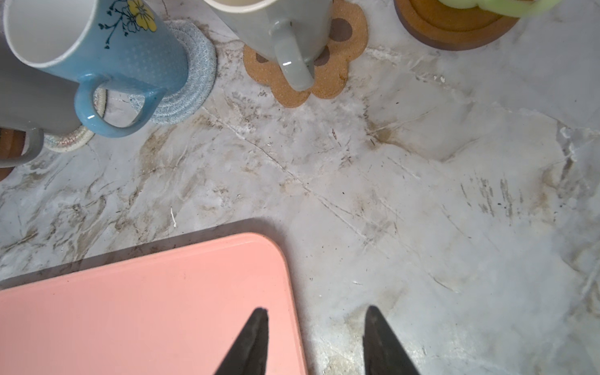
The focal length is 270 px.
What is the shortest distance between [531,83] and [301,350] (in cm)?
27.0

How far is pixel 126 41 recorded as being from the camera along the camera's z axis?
0.639ft

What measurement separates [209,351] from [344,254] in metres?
0.152

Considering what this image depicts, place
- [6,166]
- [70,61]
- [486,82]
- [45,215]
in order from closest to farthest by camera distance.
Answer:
[70,61], [486,82], [6,166], [45,215]

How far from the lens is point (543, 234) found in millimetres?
192

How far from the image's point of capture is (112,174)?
307 mm

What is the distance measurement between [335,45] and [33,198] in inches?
14.92

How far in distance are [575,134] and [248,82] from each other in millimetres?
272

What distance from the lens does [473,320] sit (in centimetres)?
20.5

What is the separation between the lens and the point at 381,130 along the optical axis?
0.744 ft

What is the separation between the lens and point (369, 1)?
231 mm

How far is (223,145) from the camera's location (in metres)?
0.269

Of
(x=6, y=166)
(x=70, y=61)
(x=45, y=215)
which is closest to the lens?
(x=70, y=61)

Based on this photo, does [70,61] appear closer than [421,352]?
Yes

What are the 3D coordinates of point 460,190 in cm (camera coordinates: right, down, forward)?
(12.7, 0.2, 20.8)

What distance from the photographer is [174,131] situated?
0.939ft

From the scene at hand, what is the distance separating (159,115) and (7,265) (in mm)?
255

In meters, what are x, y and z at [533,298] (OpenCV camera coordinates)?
(0.171, 0.075, 0.194)

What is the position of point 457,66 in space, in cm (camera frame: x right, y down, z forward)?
(12.9, -9.3, 21.0)

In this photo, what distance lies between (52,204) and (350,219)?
0.337 meters

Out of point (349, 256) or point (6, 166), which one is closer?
point (349, 256)

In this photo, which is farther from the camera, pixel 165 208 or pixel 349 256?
pixel 165 208

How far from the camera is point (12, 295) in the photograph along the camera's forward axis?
0.336 meters
